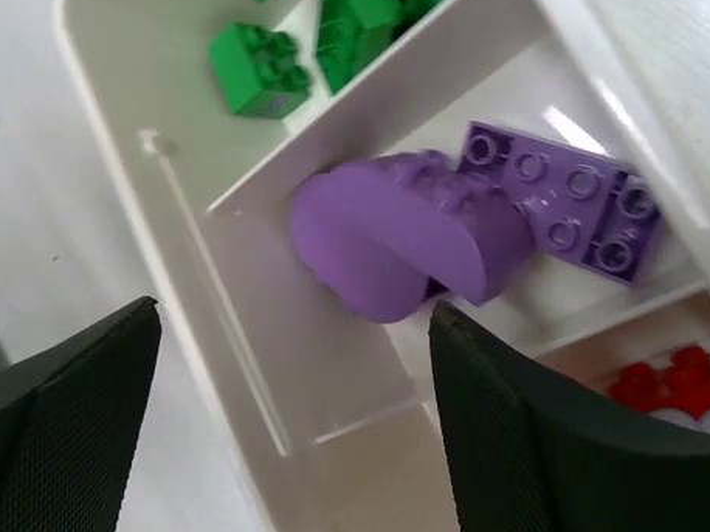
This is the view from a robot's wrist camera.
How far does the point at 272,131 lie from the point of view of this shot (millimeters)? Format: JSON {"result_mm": 259}
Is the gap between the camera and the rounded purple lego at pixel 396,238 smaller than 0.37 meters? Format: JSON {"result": true}
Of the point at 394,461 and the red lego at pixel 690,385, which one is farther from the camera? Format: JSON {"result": "point at 394,461"}
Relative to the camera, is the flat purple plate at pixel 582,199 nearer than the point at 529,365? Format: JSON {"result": false}
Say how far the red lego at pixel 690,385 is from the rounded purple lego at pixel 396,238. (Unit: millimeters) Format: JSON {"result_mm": 90}
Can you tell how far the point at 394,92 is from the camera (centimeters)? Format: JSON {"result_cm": 18.7}
